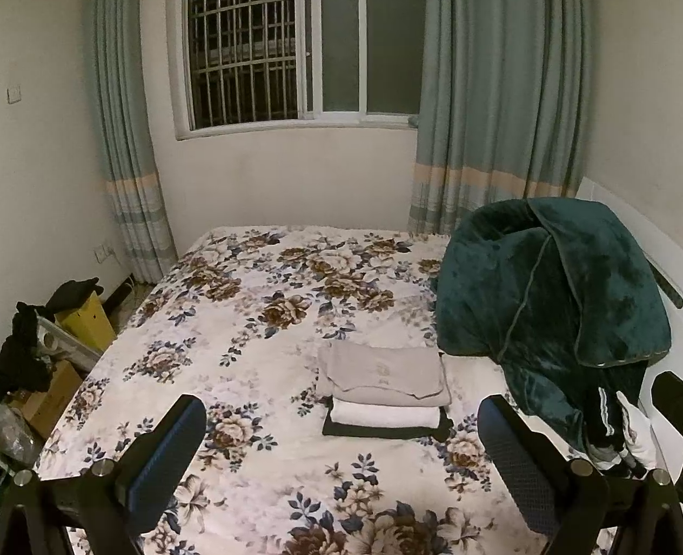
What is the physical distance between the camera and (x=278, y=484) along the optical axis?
1.930 ft

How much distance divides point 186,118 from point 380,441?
1921 mm

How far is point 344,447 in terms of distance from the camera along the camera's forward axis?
67.5cm

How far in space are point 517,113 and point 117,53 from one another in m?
2.054

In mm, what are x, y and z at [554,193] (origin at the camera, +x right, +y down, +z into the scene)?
(1062, -437, 1389)

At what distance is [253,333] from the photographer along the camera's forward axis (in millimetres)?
969

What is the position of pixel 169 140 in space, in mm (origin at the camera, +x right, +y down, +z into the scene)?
(-1011, -823, 1662)

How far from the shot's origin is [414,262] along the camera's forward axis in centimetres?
127.5

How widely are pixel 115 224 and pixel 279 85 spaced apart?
1393 millimetres

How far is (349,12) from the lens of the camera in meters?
1.264

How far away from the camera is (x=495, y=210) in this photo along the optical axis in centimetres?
106.7

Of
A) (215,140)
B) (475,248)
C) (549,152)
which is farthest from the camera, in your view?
(215,140)

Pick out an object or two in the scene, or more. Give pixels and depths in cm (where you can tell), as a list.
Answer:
- black-and-white striped garment (618, 432)
- floral bed (251, 343): 93.1 cm
- window (294, 40)
- bulky dark green blanket (554, 305): 80.9 cm

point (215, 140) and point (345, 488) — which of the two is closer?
point (345, 488)

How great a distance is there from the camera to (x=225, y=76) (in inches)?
62.83

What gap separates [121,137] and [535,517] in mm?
2085

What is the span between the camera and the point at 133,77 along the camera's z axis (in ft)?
4.323

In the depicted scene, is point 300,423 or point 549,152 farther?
point 549,152
